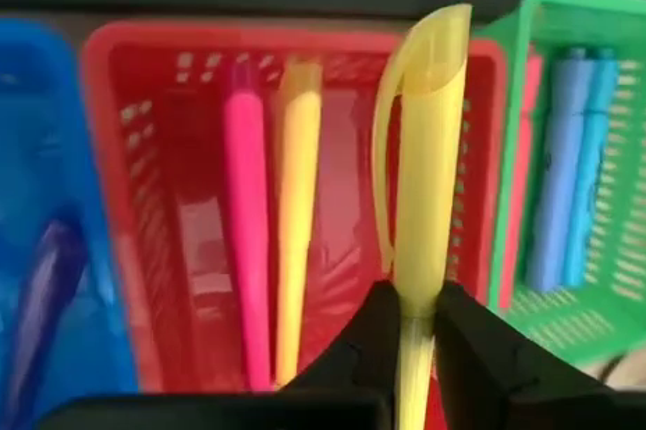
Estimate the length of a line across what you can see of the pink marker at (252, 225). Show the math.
Physical size ≈ 1.2 cm
Opposite edges: (228, 226), (267, 225)
Size in the image = √((267 − 228)² + (226 − 225)²) = 39 px
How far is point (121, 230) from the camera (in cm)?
10.5
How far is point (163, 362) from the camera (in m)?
0.127
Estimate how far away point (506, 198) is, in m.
0.153
